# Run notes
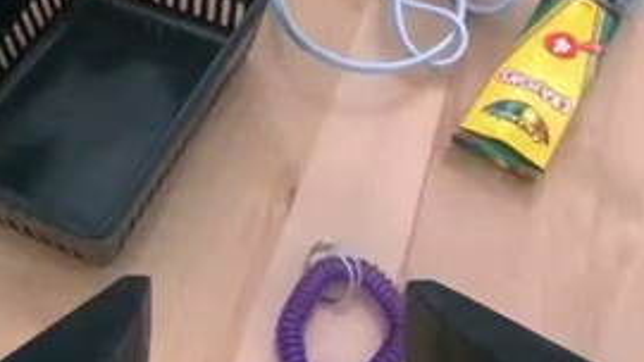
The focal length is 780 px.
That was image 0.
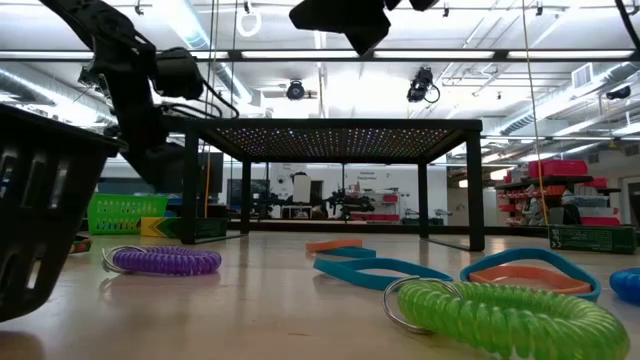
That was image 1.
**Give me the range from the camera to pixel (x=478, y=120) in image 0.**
The depth is 324 mm.

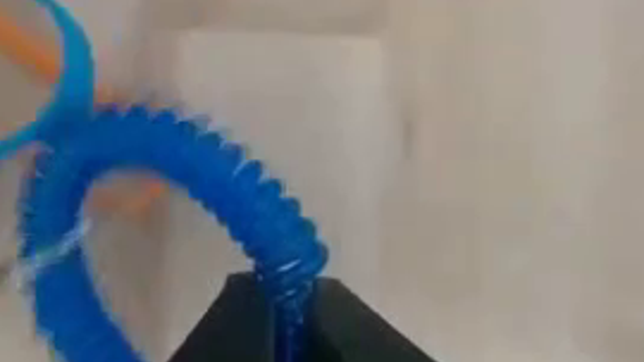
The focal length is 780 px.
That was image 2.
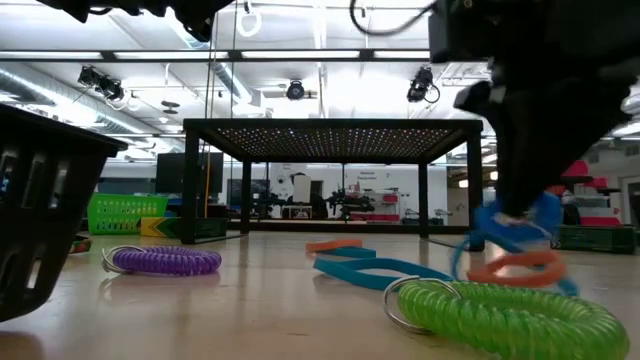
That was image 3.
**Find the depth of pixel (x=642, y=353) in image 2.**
179 mm.

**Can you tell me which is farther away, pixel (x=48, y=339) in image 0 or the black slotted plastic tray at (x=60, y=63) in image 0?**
The black slotted plastic tray at (x=60, y=63) in image 0 is the farther one.

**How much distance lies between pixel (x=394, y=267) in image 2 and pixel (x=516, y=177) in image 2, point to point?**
They're about 32 mm apart.

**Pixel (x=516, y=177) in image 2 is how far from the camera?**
165 mm.

